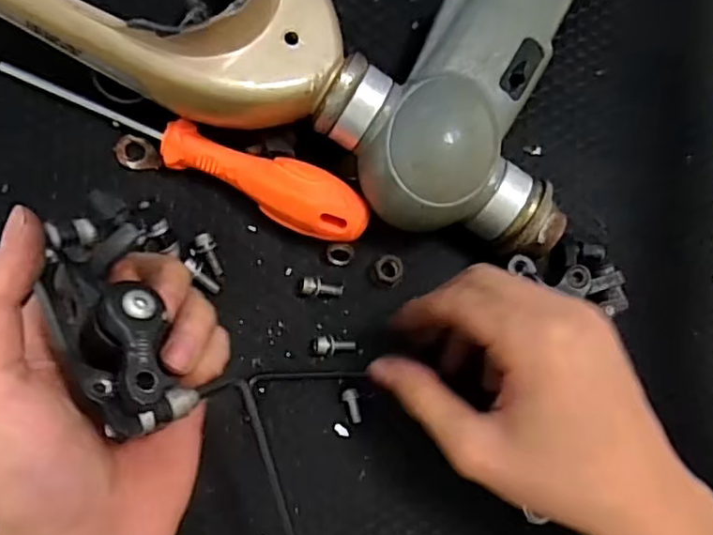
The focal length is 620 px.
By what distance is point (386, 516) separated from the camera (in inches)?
12.18

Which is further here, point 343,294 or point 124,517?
point 343,294

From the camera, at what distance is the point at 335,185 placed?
0.314m

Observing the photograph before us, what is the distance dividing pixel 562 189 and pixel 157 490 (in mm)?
268

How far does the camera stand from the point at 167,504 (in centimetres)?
22.7

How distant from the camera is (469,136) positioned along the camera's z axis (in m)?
0.307

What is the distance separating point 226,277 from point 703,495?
23.8 cm

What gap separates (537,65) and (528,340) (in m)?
0.165

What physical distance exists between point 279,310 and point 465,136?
12.6 cm

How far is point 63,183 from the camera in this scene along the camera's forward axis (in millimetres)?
314

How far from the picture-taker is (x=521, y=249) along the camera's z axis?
32.4 cm

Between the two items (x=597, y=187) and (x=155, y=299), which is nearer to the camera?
(x=155, y=299)

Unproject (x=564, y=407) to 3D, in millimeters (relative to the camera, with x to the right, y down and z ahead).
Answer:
(78, 53, 231)

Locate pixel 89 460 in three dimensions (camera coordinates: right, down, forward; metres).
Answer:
(-0.089, 0.064, 0.201)

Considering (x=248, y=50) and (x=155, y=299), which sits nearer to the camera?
(x=155, y=299)

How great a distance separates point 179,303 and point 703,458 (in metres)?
0.298

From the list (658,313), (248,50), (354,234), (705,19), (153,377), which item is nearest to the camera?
(153,377)

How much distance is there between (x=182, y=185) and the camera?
32.7cm

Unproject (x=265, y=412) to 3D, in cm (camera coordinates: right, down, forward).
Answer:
(-4.6, 7.4, 31.1)

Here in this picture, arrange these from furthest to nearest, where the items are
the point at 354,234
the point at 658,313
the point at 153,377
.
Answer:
the point at 658,313
the point at 354,234
the point at 153,377

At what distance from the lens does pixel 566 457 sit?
0.230 m

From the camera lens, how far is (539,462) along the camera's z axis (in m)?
0.234

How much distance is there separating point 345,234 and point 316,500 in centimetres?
13.6
